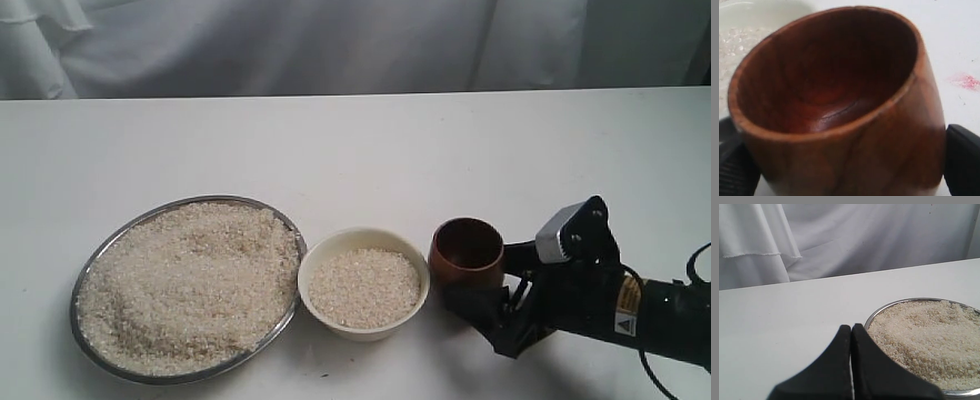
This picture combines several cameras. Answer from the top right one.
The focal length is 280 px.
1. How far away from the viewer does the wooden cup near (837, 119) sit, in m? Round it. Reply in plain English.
The scene depth at the wooden cup near (837, 119) is 0.14 m.
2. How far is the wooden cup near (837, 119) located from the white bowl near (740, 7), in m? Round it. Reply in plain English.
The real-world distance between the wooden cup near (837, 119) and the white bowl near (740, 7) is approximately 0.14 m.
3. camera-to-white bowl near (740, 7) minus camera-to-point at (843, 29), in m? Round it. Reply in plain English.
The distance from the camera to the white bowl near (740, 7) minus the distance to the point at (843, 29) comes out to 0.10 m.
